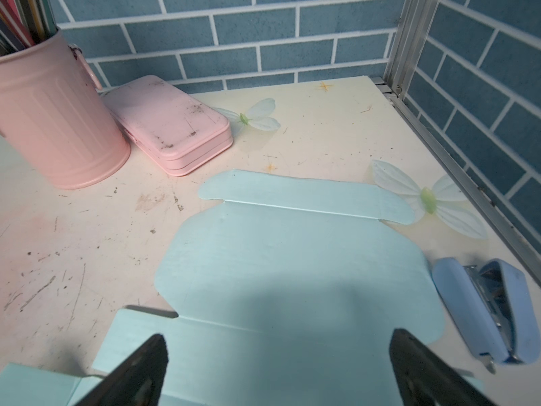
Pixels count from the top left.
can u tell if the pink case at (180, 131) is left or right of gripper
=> left
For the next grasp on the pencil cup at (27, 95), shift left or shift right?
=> left
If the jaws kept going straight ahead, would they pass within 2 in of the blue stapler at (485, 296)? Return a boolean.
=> False
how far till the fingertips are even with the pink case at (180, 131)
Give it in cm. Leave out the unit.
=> 20.3
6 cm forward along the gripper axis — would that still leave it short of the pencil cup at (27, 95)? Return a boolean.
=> True
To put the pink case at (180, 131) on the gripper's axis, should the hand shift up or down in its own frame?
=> up
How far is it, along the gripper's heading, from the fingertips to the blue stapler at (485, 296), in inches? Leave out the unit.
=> 1.7
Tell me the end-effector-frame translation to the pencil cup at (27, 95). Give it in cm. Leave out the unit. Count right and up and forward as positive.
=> [-19.8, 8.4, 14.6]
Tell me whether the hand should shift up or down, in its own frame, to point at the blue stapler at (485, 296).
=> down
